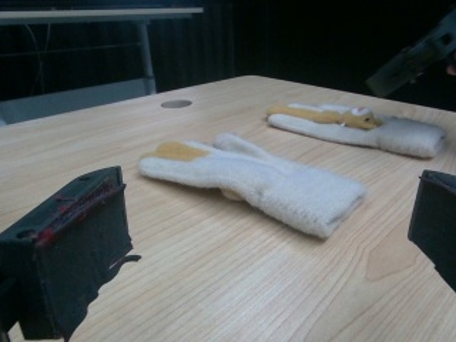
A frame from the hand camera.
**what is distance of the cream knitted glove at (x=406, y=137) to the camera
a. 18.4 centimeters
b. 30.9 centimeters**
b

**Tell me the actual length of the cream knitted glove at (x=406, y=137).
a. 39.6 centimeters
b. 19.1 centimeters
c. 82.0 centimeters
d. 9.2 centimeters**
b

